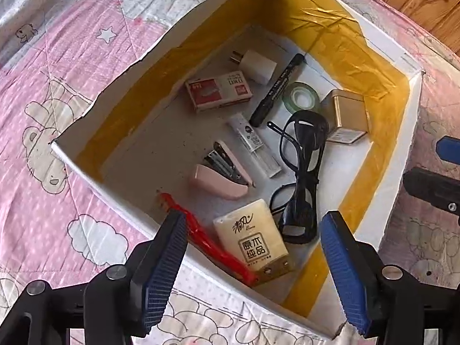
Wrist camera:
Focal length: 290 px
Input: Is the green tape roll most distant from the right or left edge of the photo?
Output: left
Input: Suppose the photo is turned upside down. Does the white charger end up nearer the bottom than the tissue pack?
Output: yes
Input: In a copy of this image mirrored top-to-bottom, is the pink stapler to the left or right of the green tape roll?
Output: left
